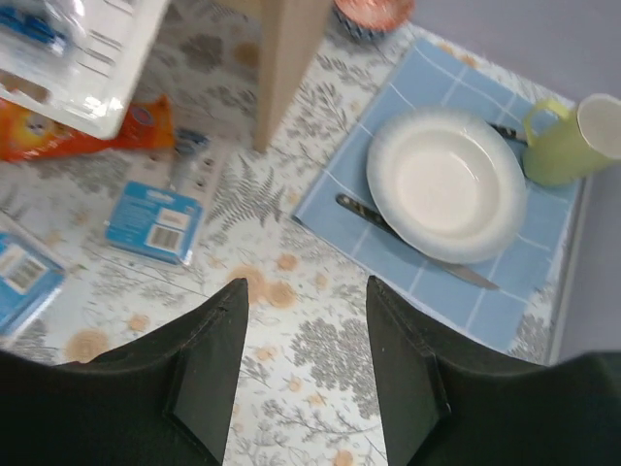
Operator: Would moving the gripper ahead by 10 centimeters carry its fingertips past the plate at x=447, y=184? Yes or no?
Robot: No.
Operator: quick one: does the plate at x=447, y=184 move right or left to get to the orange snack packet?
Robot: left
